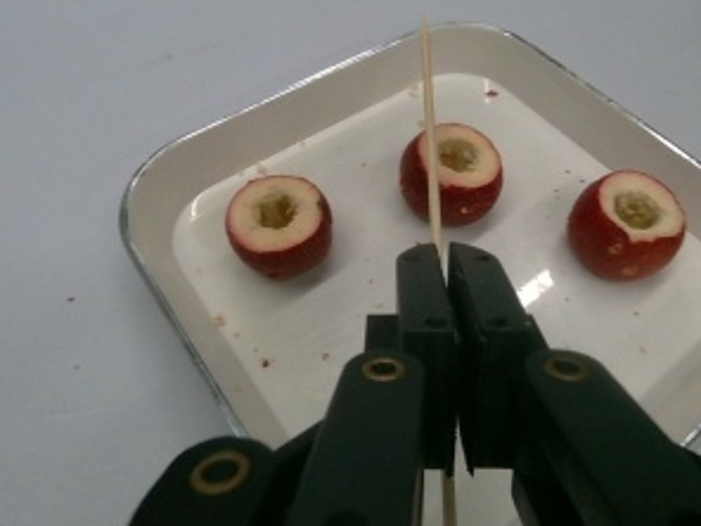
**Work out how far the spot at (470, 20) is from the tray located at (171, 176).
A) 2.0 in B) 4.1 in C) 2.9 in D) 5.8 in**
D

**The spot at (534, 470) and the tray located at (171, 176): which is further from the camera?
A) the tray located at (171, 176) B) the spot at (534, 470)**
A

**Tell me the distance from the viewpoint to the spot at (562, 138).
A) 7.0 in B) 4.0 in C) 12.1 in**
A

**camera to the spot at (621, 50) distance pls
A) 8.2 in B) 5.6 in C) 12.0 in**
A

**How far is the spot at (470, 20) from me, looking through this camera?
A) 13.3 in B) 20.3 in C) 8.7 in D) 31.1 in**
C

